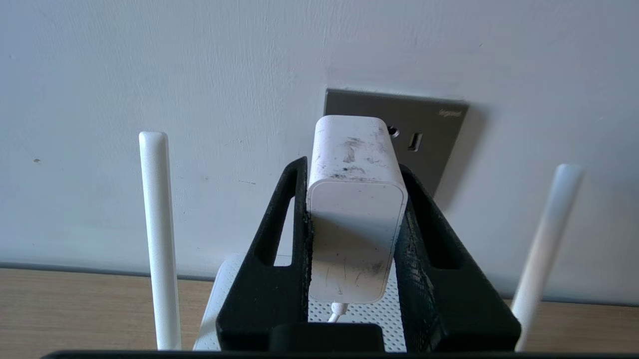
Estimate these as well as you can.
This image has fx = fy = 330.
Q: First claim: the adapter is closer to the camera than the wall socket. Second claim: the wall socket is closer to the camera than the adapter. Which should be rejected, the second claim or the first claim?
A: the second claim
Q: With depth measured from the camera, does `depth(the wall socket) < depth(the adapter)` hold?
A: no
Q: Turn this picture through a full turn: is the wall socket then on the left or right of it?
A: right
